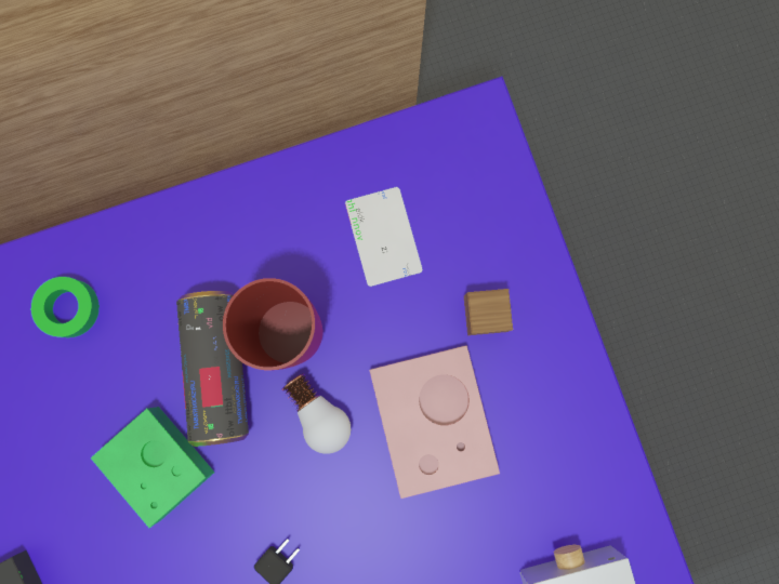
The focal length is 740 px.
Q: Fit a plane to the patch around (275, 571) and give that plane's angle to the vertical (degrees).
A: ~90 deg.
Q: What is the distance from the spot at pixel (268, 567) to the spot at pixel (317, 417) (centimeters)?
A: ~14 cm.
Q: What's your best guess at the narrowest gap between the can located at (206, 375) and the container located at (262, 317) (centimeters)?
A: ~1 cm.
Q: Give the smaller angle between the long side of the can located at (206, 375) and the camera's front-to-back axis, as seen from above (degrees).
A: ~6 deg.
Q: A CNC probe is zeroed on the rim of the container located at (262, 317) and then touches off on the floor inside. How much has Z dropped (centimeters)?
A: ~12 cm.
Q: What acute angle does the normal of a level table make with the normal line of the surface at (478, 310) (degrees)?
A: ~0 deg.
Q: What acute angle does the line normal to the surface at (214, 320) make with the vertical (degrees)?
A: ~25 deg.
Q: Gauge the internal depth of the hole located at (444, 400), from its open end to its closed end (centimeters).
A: ~1 cm.
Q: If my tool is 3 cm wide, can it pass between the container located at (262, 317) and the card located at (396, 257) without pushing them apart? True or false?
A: True.
